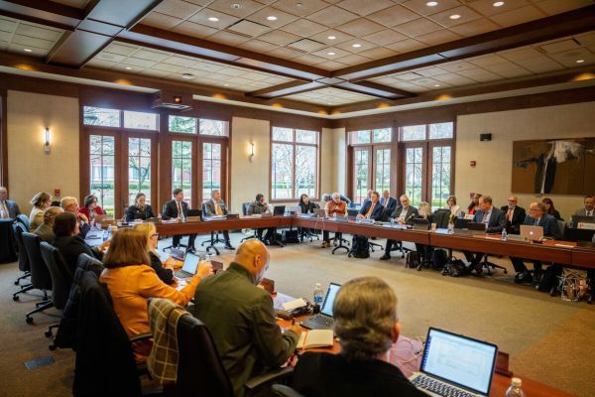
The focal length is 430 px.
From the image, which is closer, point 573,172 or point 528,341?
point 528,341

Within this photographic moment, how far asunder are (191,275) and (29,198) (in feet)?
19.4

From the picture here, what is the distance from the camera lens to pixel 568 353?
369 centimetres

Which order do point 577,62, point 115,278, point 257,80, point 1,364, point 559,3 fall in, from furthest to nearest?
point 257,80
point 577,62
point 559,3
point 1,364
point 115,278

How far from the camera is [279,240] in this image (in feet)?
29.7

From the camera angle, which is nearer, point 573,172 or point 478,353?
point 478,353

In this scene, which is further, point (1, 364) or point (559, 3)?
point (559, 3)

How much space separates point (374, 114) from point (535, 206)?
5.96 metres

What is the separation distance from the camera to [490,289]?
225 inches

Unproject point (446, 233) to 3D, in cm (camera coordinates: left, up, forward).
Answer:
(-221, -52, 634)

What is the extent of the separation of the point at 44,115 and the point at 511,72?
8.58 m

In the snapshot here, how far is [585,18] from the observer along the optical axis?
4879mm

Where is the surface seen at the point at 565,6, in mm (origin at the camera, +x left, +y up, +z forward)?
(-3032, 2169, 4836)

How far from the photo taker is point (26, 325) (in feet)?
13.7

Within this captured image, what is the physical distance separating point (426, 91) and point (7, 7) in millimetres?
7659

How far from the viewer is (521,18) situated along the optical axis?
5215 mm

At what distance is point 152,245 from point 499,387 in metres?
2.58

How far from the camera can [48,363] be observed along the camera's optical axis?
338 centimetres

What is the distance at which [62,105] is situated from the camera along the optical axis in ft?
26.7

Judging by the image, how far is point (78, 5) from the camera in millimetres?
5008

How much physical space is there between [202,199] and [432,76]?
5.82 metres

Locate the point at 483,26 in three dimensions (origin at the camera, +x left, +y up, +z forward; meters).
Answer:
(-2.39, 2.21, 5.50)

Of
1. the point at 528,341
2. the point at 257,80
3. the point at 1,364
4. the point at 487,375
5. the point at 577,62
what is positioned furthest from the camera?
the point at 257,80
